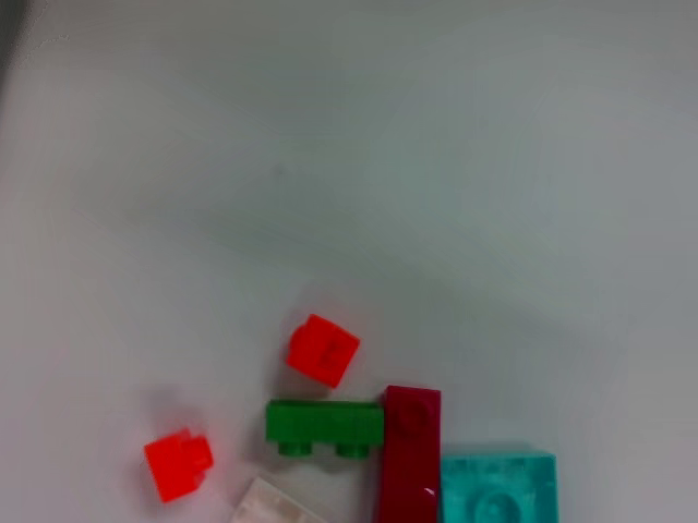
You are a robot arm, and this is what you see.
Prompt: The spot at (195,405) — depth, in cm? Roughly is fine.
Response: approx. 19cm

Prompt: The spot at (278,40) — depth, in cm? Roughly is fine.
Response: approx. 20cm

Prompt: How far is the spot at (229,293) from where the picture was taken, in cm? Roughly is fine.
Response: approx. 19cm

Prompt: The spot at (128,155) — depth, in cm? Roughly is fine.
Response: approx. 20cm

